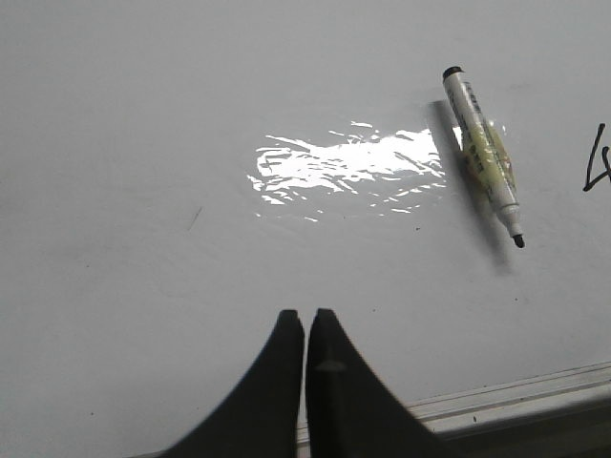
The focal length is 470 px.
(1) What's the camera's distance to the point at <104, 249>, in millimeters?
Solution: 260 millimeters
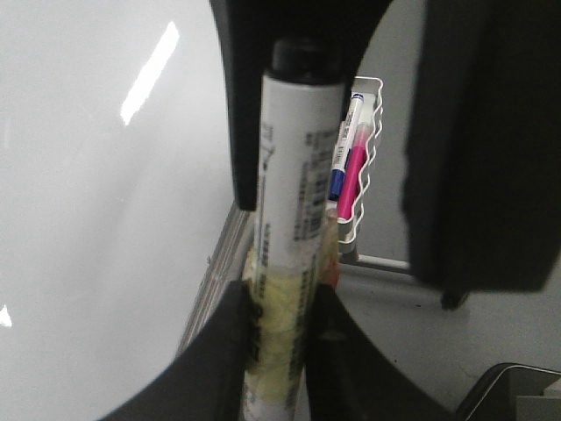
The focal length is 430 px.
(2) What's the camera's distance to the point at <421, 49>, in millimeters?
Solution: 120 millimeters
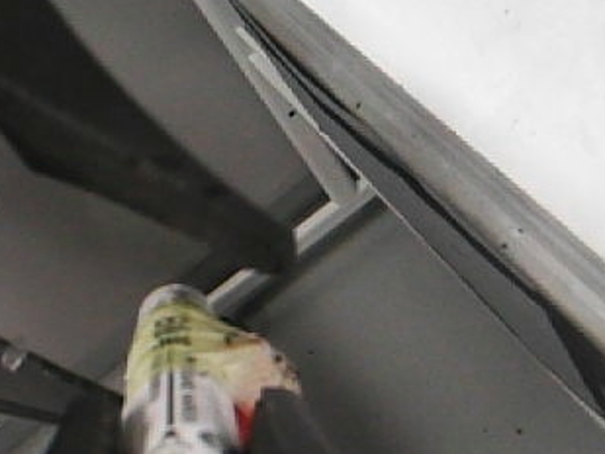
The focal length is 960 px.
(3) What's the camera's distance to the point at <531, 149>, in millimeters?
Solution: 286 millimeters
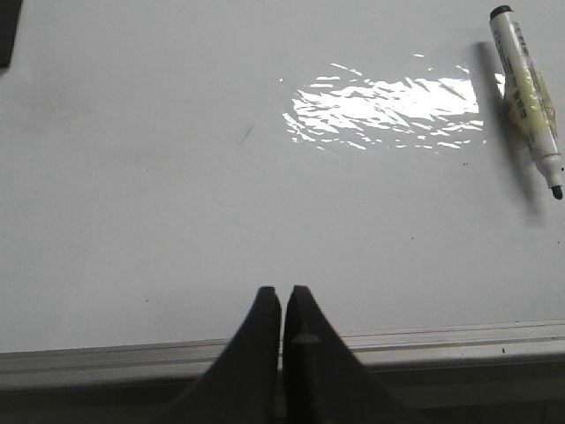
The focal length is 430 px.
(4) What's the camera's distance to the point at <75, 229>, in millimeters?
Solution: 245 millimeters
